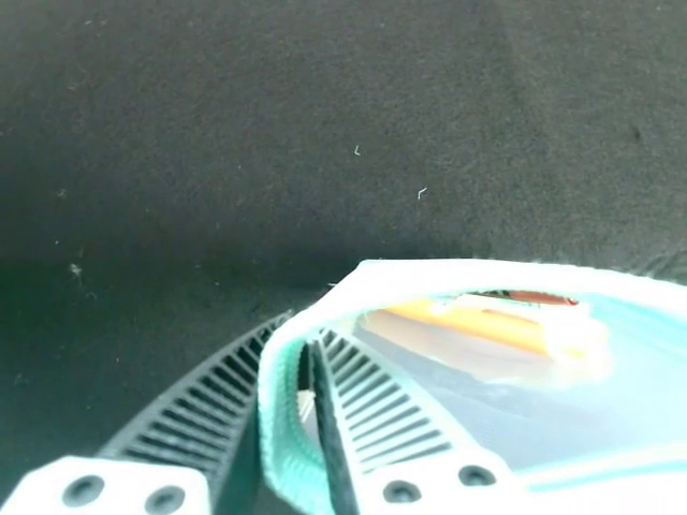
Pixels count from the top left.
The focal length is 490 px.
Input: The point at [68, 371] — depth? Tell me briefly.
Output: Maybe 24.3 cm.
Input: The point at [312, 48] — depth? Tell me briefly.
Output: Maybe 24.3 cm.
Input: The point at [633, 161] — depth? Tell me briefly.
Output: Maybe 25.5 cm.
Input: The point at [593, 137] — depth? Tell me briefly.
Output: Maybe 25.3 cm.
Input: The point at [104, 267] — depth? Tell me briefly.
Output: Maybe 24.1 cm.
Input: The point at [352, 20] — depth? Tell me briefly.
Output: Maybe 24.4 cm.
